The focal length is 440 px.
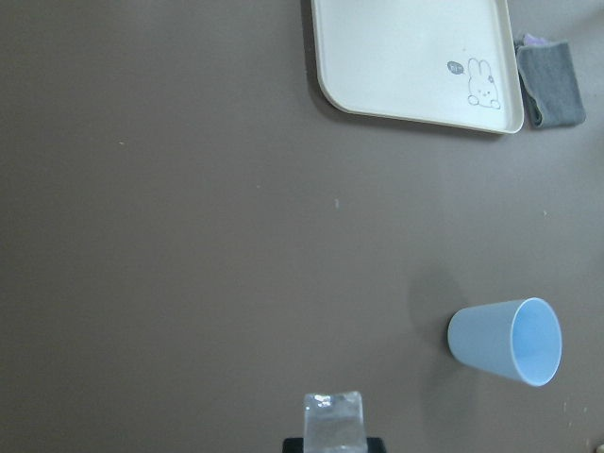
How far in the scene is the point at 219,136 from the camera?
36.7 centimetres

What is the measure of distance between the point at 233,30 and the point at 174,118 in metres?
0.104

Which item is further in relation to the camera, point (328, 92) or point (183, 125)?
point (328, 92)

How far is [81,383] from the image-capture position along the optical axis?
0.292 m

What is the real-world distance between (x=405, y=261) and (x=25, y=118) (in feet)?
1.133

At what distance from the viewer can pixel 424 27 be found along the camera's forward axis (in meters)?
0.511

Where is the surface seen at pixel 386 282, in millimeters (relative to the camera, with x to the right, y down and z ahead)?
(82, 52, 430)

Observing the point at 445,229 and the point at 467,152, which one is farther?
the point at 467,152

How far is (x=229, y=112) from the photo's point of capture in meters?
0.375

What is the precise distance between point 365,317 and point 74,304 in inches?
9.64

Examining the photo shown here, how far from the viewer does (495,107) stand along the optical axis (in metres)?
0.553

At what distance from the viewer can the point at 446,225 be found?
482 millimetres

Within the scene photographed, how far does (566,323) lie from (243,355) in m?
0.442

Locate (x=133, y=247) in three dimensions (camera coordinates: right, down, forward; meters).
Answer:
(-0.123, 0.014, 0.321)

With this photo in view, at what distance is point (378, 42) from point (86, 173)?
0.326 metres

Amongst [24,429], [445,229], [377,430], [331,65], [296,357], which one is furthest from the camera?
[445,229]

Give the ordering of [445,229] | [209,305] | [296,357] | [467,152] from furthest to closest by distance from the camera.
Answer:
[467,152] → [445,229] → [296,357] → [209,305]

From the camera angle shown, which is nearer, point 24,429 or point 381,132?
point 24,429

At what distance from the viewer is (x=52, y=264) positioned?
29.4 centimetres

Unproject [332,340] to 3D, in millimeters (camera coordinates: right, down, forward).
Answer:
(27, 99, 390)

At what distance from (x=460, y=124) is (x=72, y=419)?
0.463m

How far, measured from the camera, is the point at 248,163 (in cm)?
37.7

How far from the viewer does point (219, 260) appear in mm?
351
